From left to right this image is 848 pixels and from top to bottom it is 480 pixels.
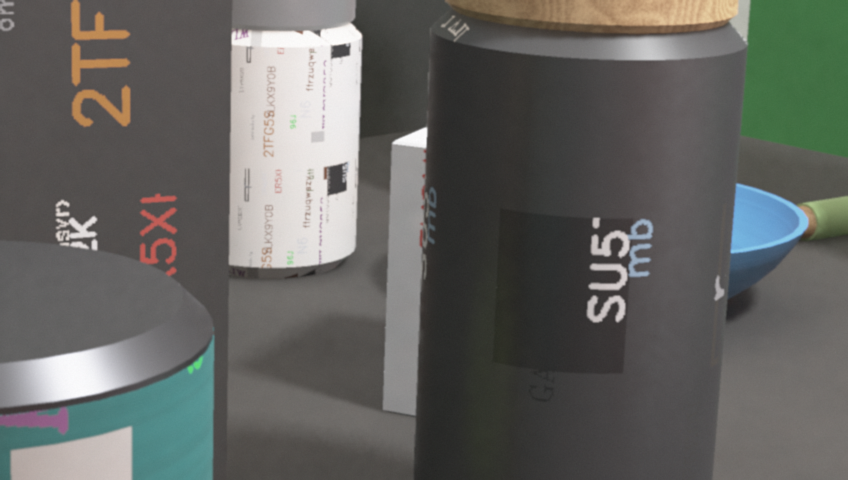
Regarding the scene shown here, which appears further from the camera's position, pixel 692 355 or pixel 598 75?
pixel 692 355

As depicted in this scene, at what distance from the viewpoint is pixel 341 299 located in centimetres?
68.4

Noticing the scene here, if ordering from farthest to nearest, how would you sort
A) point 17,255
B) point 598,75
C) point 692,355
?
point 692,355 > point 598,75 > point 17,255

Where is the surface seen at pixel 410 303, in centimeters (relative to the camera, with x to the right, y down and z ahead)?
(-0.4, 1.9, 55.8)

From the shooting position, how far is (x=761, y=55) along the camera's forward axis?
119.2 cm

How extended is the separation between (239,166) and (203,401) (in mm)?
450

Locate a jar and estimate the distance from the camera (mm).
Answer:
(293,136), 689 mm

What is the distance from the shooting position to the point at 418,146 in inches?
21.50

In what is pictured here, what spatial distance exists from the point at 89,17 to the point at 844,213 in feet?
1.502

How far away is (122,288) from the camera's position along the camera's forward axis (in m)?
0.254

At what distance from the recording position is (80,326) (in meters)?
0.237

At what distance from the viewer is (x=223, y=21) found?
42.6 centimetres

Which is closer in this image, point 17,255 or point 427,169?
point 17,255

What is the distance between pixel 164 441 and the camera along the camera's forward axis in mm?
236

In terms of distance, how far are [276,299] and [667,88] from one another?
0.299 metres

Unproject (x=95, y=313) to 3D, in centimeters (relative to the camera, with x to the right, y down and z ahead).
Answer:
(-4.2, 0.9, 24.3)

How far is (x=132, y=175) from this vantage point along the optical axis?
0.426m

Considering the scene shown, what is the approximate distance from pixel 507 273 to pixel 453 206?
0.067ft
